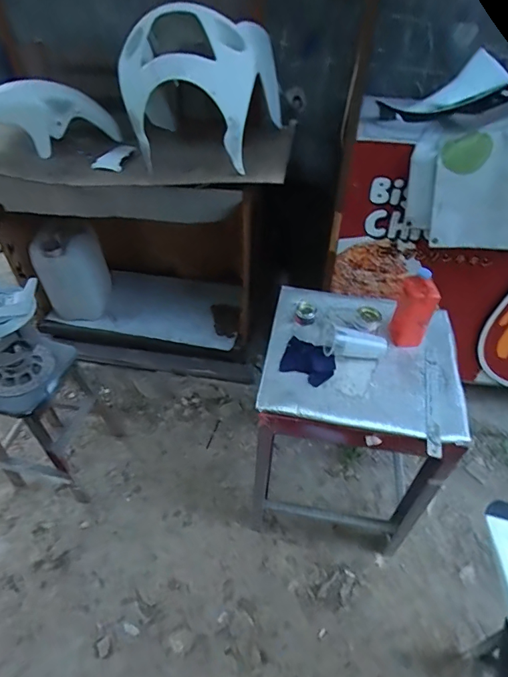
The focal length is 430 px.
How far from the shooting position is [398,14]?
4.310ft

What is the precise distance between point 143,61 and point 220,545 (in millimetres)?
1529

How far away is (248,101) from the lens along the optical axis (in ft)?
3.889

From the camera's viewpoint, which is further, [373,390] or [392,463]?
[392,463]

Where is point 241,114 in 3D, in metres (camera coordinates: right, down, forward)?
(-0.035, -0.626, 1.196)

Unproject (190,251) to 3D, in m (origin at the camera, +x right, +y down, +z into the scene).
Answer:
(-0.259, -0.352, 1.740)

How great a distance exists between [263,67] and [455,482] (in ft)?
5.296

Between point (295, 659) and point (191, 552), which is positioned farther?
point (191, 552)

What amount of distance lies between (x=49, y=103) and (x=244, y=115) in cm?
65.9

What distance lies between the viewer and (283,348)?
121.7 centimetres

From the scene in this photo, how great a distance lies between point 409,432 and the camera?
1.016 metres

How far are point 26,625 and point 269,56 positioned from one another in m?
1.895

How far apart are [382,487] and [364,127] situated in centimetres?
126.8

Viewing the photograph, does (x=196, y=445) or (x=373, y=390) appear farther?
(x=196, y=445)

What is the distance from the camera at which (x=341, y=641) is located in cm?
132.2

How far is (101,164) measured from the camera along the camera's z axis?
1.443 meters

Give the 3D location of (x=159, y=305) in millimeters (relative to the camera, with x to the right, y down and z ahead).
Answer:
(-433, -150, 1971)

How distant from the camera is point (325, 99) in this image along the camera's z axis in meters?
1.542

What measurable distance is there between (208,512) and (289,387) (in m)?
0.784

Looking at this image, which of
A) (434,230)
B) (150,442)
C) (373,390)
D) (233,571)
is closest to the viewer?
(373,390)

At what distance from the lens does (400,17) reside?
1.320 meters

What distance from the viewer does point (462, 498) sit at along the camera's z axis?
1654mm

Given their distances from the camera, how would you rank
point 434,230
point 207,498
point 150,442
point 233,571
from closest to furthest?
point 434,230 → point 233,571 → point 207,498 → point 150,442
